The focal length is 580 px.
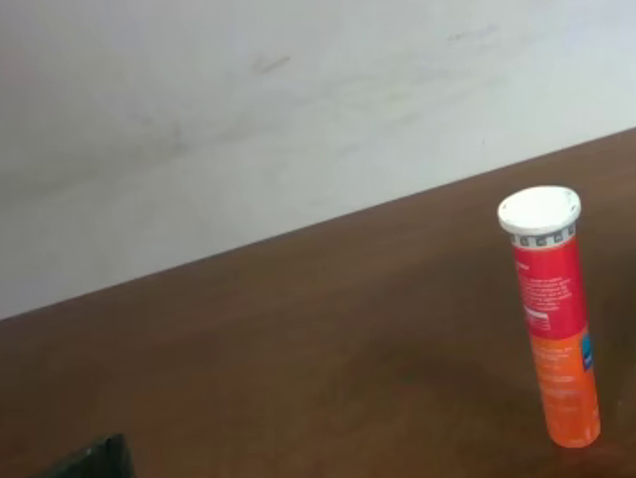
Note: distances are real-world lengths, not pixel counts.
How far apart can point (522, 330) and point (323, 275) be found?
0.703 feet

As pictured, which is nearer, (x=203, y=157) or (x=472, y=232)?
(x=472, y=232)

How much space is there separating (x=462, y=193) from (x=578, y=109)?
157 mm

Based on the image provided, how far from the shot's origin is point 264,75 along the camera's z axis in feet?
1.901

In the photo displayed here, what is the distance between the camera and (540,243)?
0.223m

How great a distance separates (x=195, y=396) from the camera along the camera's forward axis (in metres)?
0.444

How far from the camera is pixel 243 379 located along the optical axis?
0.441 metres

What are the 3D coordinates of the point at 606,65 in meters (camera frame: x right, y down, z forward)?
(0.301, -0.183, 0.568)

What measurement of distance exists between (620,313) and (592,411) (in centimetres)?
10.7

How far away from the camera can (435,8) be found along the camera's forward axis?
551 millimetres

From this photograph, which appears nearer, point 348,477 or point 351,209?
point 348,477

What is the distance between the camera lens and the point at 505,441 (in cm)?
30.1

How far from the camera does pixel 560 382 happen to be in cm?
26.2

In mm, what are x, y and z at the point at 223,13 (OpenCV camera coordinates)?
(-83, -206, 557)

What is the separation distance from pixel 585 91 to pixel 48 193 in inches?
22.00

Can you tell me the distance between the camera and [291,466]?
346mm

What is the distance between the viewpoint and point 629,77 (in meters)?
0.572

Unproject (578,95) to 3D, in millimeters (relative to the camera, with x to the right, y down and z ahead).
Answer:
(276, -153, 581)

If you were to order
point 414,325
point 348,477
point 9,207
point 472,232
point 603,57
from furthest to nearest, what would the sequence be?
point 9,207 → point 603,57 → point 472,232 → point 414,325 → point 348,477

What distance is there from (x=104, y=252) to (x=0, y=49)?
0.209 m

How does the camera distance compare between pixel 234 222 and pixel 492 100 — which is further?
pixel 234 222

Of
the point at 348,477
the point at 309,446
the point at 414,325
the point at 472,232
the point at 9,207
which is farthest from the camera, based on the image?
the point at 9,207

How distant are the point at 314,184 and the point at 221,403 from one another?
274 mm
